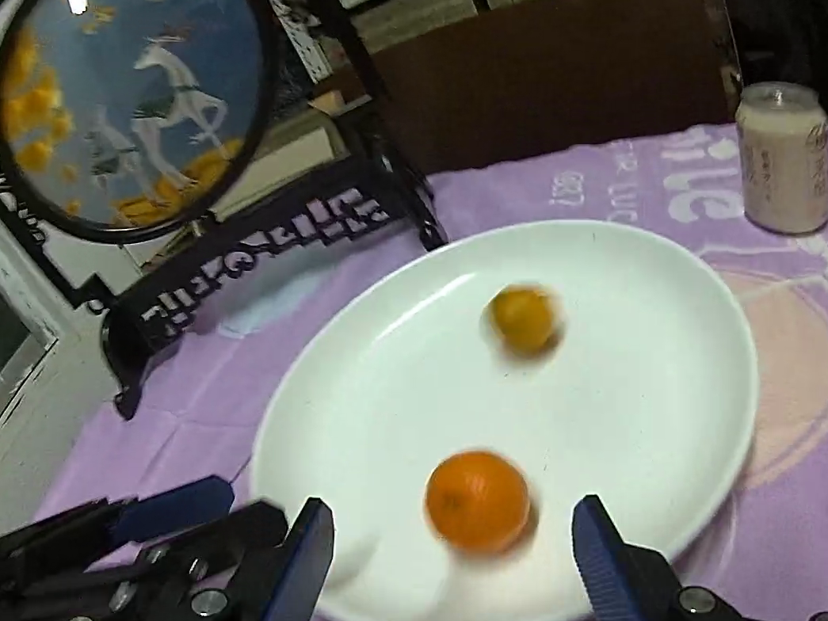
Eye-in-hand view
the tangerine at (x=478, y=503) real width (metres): 0.041
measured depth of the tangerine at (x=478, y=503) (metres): 0.172
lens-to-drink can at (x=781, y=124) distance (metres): 0.209
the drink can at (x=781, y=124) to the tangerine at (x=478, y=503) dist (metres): 0.270
